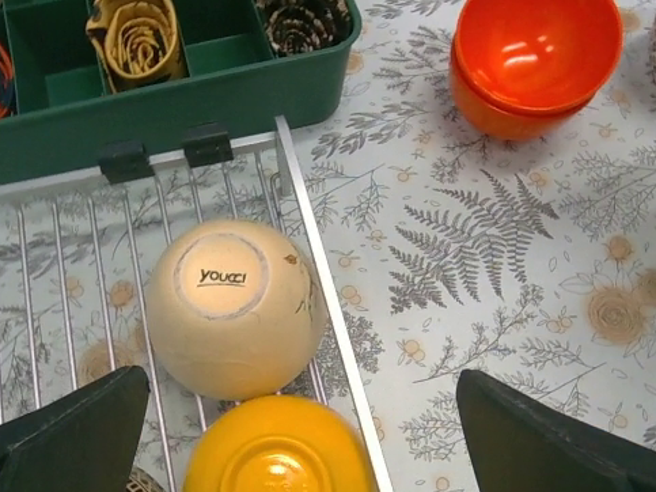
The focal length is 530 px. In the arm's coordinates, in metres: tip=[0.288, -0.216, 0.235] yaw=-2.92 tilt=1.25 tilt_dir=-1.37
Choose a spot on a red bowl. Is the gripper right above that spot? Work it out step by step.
Red bowl: pixel (537, 42)
Going straight down, the gripper lands at: (291, 441)
Offset right in the picture ~ 0.180 m
Offset up in the picture ~ 0.299 m
Picture right, in the arm's axes = (cos(yaw), sin(yaw)) = (cos(-2.92), sin(-2.92)) = (-0.976, -0.220)
Picture up, in the arm's axes = (-sin(yaw), cos(yaw)) = (0.220, -0.976)
Move = offset right * picture right + offset up * picture up = 0.180 * (-0.976, -0.220) + 0.299 * (0.220, -0.976) = (-0.110, -0.331) m
New position = tip + move = (0.288, -0.216) + (-0.110, -0.331) = (0.178, -0.547) m
Length of the move = sqrt((-0.110)**2 + (-0.331)**2) = 0.349 m
Lined up (within 0.02 m)? 0.349 >= 0.02, so no
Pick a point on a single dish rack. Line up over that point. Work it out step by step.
Single dish rack: pixel (319, 258)
Going straight down, the gripper lands at: (291, 441)
Offset right in the picture ~ 0.015 m
Offset up in the picture ~ 0.098 m
Picture right, in the arm's axes = (cos(yaw), sin(yaw)) = (cos(-2.92), sin(-2.92)) = (-0.976, -0.220)
Picture up, in the arm's axes = (-sin(yaw), cos(yaw)) = (0.220, -0.976)
Move = offset right * picture right + offset up * picture up = 0.015 * (-0.976, -0.220) + 0.098 * (0.220, -0.976) = (0.007, -0.099) m
New position = tip + move = (0.288, -0.216) + (0.007, -0.099) = (0.295, -0.315) m
Length of the move = sqrt(0.007**2 + (-0.099)**2) = 0.099 m
Lined up before moving (within 0.02 m)? 0.099 >= 0.02, so no
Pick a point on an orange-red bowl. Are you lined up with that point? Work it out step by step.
Orange-red bowl: pixel (493, 112)
Going straight down, the gripper lands at: (291, 441)
Offset right in the picture ~ 0.141 m
Offset up in the picture ~ 0.236 m
Picture right, in the arm's axes = (cos(yaw), sin(yaw)) = (cos(-2.92), sin(-2.92)) = (-0.976, -0.220)
Picture up, in the arm's axes = (-sin(yaw), cos(yaw)) = (0.220, -0.976)
Move = offset right * picture right + offset up * picture up = 0.141 * (-0.976, -0.220) + 0.236 * (0.220, -0.976) = (-0.086, -0.261) m
New position = tip + move = (0.288, -0.216) + (-0.086, -0.261) = (0.202, -0.477) m
Length of the move = sqrt((-0.086)**2 + (-0.261)**2) = 0.275 m
Lined up (within 0.02 m)? 0.275 >= 0.02, so no
